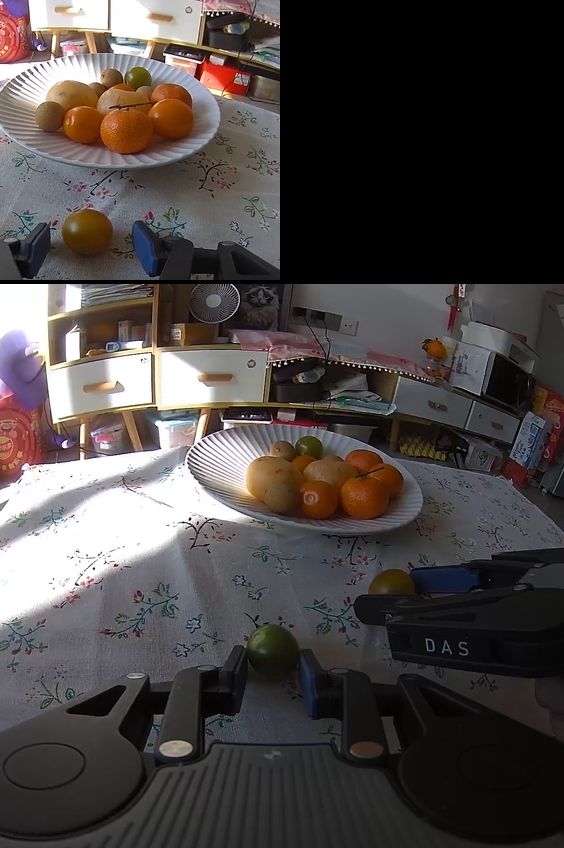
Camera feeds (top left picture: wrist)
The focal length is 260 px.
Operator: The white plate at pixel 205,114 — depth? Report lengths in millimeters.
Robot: Roughly 227 mm
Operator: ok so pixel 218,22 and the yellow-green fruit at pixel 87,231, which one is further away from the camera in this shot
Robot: Pixel 218,22
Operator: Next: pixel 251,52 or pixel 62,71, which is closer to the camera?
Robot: Pixel 62,71
